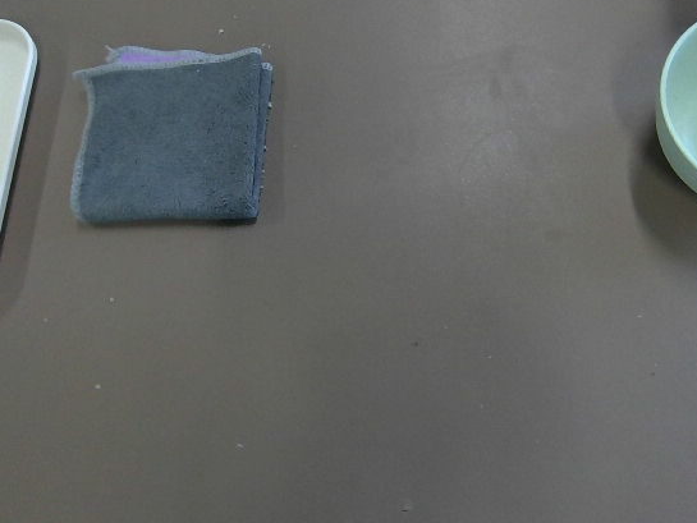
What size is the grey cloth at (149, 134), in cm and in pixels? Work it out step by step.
Physical size ≈ 12.6 cm
Edge pixels: (84, 134), (265, 136)
Size in pixels = √((265 - 84)² + (136 - 134)²) = 181 px
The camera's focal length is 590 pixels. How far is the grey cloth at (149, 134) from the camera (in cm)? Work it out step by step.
Distance from the camera = focal length · physical size / size in pixels = 590 · 12.6 / 181 = 41.1 cm
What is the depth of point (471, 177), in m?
0.39
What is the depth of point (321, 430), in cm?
35.2
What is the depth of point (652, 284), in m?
0.37
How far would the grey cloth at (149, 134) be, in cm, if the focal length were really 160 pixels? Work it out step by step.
Distance from the camera = focal length · physical size / size in pixels = 160 · 12.6 / 181 = 11.1 cm
